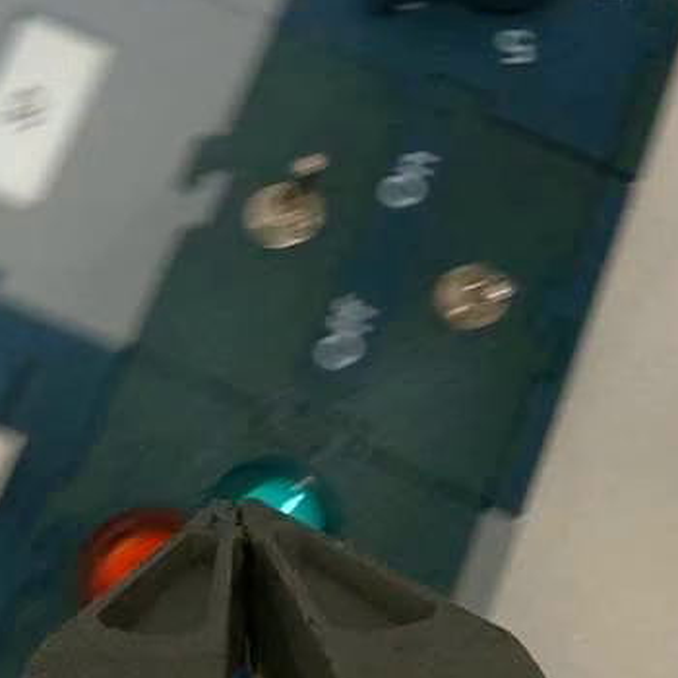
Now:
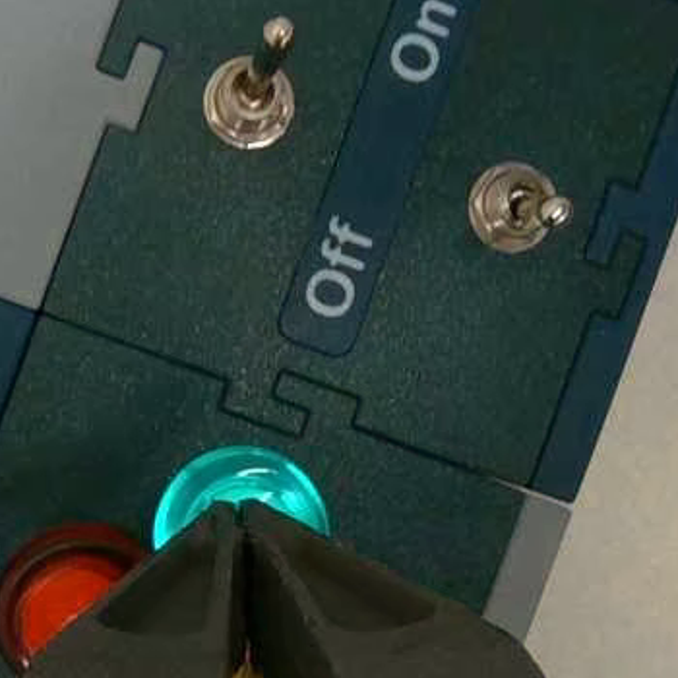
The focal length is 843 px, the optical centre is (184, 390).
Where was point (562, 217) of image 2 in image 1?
[507, 303]
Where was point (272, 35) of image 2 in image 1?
[305, 168]
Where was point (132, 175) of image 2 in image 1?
[200, 259]
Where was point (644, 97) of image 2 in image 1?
[564, 225]
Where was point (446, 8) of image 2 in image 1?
[423, 159]
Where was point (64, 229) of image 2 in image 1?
[149, 294]
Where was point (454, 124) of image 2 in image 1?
[429, 237]
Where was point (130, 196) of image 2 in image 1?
[197, 274]
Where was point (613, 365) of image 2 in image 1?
[548, 413]
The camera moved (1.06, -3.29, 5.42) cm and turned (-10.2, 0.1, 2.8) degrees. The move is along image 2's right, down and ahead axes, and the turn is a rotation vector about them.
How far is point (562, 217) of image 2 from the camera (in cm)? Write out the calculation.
Same point in image 1: (507, 303)
Lens distortion: small
Without the rotation = (507, 303) rotated by (10.2, -0.1, -2.8) degrees = (509, 130)
Parallax in y = 130 - 217 = -87 px
Pixels from centre = 130 - 390 = -260 px
Depth = (focal length * move down - pixels from centre * move ahead) / parallax = (843 * (-3.29) - (-260) * 5.42) / (-87) = (-2773.47 - (-1409.2)) / (-87) = -1364.27 / (-87) = 15.7 cm
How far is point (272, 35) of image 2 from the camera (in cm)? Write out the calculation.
Same point in image 1: (305, 168)
Lens distortion: small
Without the rotation = (305, 168) rotated by (10.2, -0.1, -2.8) degrees = (296, -8)
Parallax in y = -8 - 35 = -43 px
Pixels from centre = -8 - 390 = -398 px
Depth = (focal length * move down - pixels from centre * move ahead) / parallax = (843 * (-3.29) - (-398) * 5.42) / (-43) = (-2773.47 - (-2157.16)) / (-43) = -616.31 / (-43) = 14.3 cm
